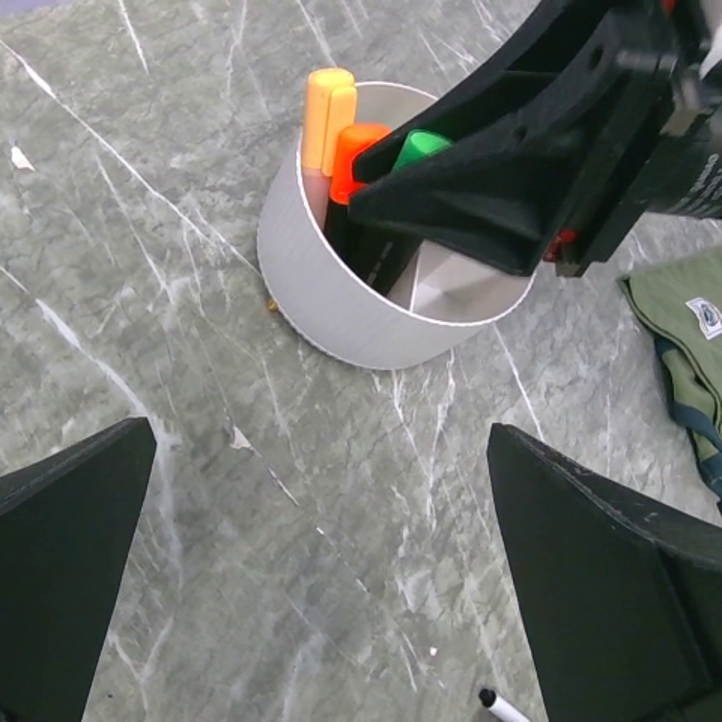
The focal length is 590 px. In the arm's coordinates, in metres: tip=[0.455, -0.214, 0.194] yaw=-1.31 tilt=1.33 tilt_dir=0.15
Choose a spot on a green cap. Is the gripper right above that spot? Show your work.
Green cap: at (423, 143)
Going straight down, the gripper lands at: (190, 531)
Gap right in the image: about 0.047 m
Gap up in the image: about 0.133 m
Image right, in the arm's axes = (cos(yaw), sin(yaw)) = (cos(-1.31), sin(-1.31)) = (0.258, -0.966)
Image up, in the arm's axes = (-sin(yaw), cos(yaw)) = (0.966, 0.258)
Move = gap right * image right + gap up * image up = 0.047 * (0.258, -0.966) + 0.133 * (0.966, 0.258) = (0.141, -0.011) m
New position = tip + move = (0.455, -0.214) + (0.141, -0.011) = (0.596, -0.225) m
Distance to move = sqrt(0.141^2 + (-0.011)^2) = 0.141 m
Lined up (within 0.02 m)? 0.141 >= 0.02, so no
